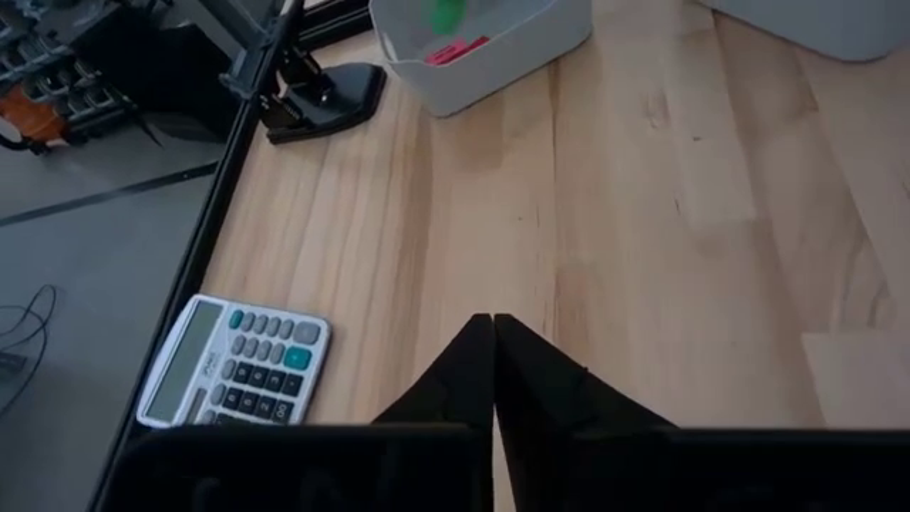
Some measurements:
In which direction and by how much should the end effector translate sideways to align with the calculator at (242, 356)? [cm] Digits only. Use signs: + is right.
-19.9
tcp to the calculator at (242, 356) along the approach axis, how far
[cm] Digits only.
24.9
